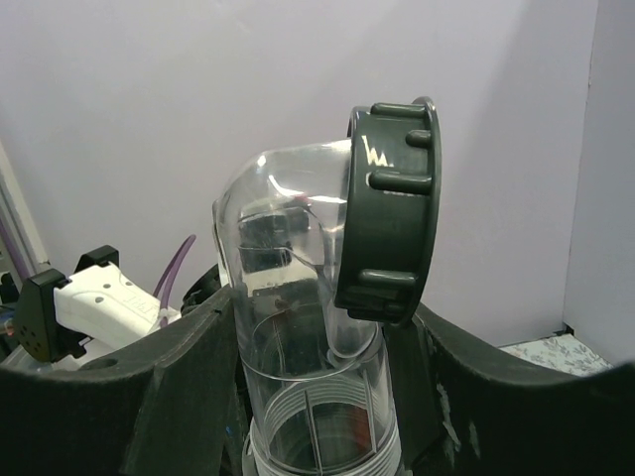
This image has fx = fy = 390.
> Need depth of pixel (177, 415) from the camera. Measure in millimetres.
77 millimetres
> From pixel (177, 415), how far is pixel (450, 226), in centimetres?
76.5 centimetres
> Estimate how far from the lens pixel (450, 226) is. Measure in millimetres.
780 millimetres
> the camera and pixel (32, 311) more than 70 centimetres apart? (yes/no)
no
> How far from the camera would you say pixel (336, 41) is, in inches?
25.2 inches
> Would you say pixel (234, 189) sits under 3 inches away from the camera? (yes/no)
no
